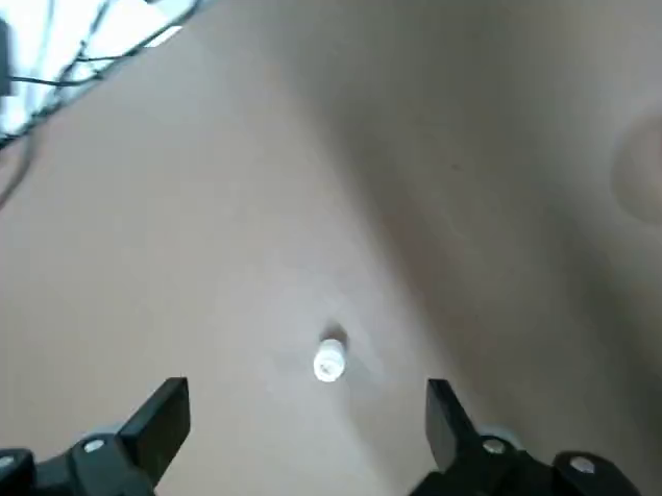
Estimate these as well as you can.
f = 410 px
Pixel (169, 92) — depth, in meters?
approximately 0.465 meters
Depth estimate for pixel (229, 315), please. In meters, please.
approximately 0.497 meters
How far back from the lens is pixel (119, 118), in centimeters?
approximately 47.2 centimeters
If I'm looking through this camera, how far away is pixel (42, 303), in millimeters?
approximately 509 millimeters
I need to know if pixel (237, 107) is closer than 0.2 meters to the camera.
nope
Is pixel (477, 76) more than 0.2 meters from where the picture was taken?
yep
